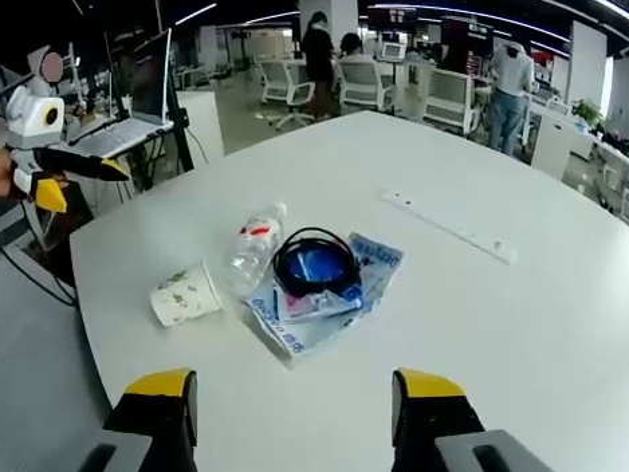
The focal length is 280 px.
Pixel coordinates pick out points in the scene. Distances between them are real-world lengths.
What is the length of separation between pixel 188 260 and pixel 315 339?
24.9cm

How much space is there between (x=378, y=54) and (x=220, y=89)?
3176 mm

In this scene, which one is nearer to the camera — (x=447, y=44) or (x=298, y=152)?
(x=298, y=152)

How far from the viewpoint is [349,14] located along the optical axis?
13.755 feet

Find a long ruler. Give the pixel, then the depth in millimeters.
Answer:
[448,224], 492 millimeters

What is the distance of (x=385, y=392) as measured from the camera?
0.860 feet

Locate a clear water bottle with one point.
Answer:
(252,242)

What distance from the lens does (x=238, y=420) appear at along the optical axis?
236 mm

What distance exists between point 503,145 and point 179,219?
9.499 feet

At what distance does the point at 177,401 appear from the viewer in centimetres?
6.9

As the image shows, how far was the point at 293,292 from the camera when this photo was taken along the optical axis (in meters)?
0.346

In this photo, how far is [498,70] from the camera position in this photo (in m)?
1.858

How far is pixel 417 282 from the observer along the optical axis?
15.15 inches

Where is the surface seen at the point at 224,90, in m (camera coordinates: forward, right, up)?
(4.700, -1.653, 2.808)

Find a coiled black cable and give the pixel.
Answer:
(314, 259)

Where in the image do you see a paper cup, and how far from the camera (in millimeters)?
[184,292], 305 millimeters

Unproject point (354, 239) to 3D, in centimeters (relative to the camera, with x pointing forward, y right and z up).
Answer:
(43.9, 6.3, -0.5)

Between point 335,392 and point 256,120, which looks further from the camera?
point 256,120

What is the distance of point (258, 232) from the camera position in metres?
0.392

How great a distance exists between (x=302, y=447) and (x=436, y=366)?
0.567 ft

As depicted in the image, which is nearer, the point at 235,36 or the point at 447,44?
the point at 447,44
